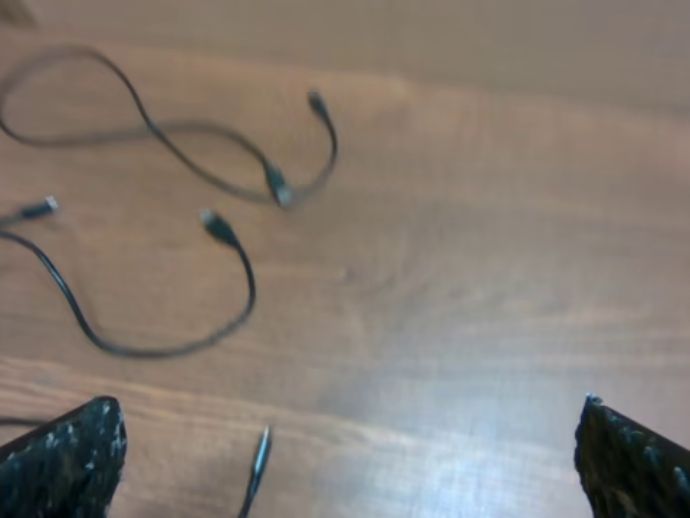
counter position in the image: [513, 259]
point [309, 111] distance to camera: 49.2 cm
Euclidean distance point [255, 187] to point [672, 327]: 38.0 cm
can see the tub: No
